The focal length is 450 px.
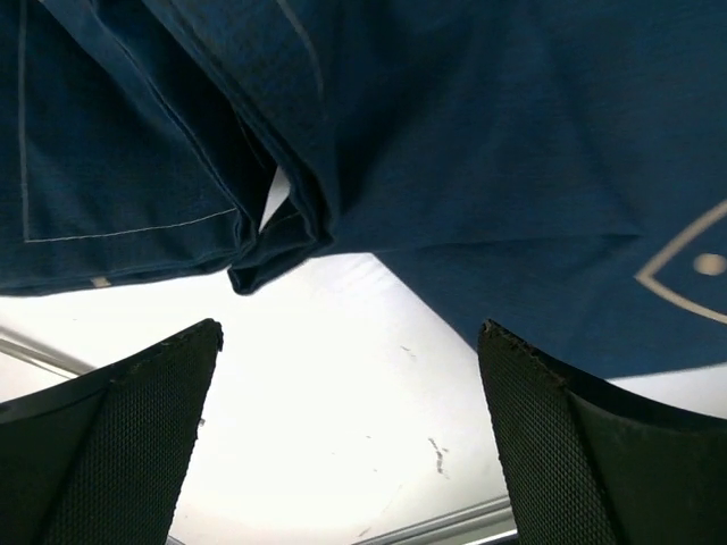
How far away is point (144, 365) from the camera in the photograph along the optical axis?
0.10 m

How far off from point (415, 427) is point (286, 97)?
24.5 centimetres

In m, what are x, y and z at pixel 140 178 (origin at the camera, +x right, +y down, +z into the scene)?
(-0.087, -0.038, 0.173)

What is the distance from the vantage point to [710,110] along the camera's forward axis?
0.18 m

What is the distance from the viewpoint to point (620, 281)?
22.4 cm

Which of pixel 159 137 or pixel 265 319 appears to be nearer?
pixel 159 137

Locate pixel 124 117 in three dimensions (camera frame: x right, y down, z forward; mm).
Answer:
(-95, -63, 175)

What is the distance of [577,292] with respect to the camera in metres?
0.23

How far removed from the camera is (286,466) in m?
0.33

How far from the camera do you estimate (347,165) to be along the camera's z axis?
19.4 cm

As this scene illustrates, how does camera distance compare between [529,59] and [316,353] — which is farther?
[316,353]

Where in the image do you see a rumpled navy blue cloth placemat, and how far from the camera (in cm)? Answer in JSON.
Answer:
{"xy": [454, 136], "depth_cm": 19.0}

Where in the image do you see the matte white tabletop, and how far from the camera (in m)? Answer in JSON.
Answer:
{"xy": [342, 397], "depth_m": 0.287}

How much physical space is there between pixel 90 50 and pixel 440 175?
0.484 ft

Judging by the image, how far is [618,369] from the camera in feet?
0.84

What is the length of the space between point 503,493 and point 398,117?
0.29 meters

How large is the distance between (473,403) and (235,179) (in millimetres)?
207

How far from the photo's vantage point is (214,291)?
0.806 ft

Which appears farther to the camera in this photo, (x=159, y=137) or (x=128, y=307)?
(x=128, y=307)
